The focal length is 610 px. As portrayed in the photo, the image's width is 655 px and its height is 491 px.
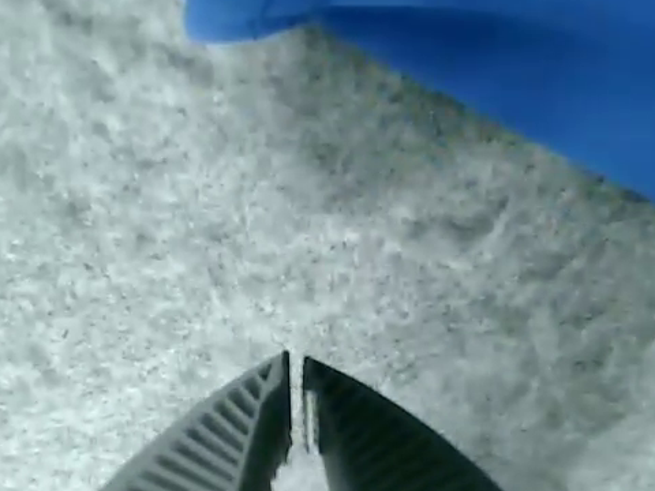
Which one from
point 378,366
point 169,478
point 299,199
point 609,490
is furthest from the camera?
point 609,490

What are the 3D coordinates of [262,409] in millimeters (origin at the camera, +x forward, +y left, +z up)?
(111, 12, -30)

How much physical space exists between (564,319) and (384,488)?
9.1 centimetres

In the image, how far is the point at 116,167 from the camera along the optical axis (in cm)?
13.3

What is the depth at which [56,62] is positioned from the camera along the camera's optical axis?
12.1cm

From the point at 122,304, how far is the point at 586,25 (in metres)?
0.121

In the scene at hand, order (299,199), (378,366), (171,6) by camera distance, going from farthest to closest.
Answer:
(378,366) > (299,199) > (171,6)

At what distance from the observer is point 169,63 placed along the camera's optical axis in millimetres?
121

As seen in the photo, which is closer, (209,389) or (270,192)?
(270,192)

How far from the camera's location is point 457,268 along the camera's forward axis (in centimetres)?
15.1

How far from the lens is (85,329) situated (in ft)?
0.516

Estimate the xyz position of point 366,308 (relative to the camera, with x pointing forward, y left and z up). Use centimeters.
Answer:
(15.7, -1.0, -1.6)

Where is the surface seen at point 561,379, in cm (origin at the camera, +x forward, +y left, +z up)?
(17.6, -6.8, -3.9)

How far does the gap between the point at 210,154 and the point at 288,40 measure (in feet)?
0.096

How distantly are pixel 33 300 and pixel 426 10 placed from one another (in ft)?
0.367

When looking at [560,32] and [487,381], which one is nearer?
[560,32]

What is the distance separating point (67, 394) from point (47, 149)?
74mm

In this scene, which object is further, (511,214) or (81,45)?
(511,214)

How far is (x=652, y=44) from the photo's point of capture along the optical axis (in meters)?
0.123

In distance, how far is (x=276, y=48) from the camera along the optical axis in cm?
12.0

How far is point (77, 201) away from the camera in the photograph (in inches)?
5.41

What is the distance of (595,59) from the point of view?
0.125 m

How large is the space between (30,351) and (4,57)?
0.250ft
